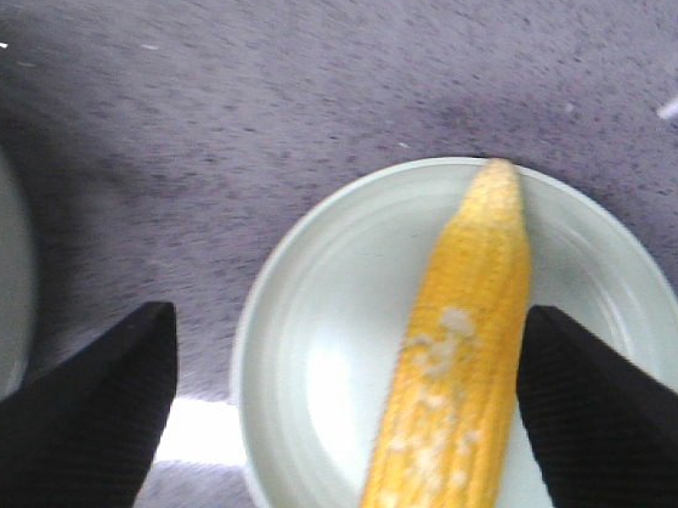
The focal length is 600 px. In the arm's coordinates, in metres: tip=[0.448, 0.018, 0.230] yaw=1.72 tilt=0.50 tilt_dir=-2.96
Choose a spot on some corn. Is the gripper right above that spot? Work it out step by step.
Corn: at (440, 447)
Going straight down, the gripper lands at: (356, 306)
Error right in the picture ≈ 0.034 m
Error up in the picture ≈ -0.051 m
Picture right, in the arm's axes = (cos(yaw), sin(yaw)) = (cos(1.72), sin(1.72)) = (-0.149, 0.989)
Picture up, in the arm's axes = (-sin(yaw), cos(yaw)) = (-0.989, -0.149)
Move = error right × picture right + error up × picture up = 0.034 × (-0.149, 0.989) + (-0.051) × (-0.989, -0.149) = (0.045, 0.041) m
Target = tip + move = (0.448, 0.018) + (0.045, 0.041) = (0.493, 0.059) m
Distance to move = √(0.045² + 0.041²) = 0.061 m
Lined up (within 0.02 m)? 0.061 ≥ 0.02, so no
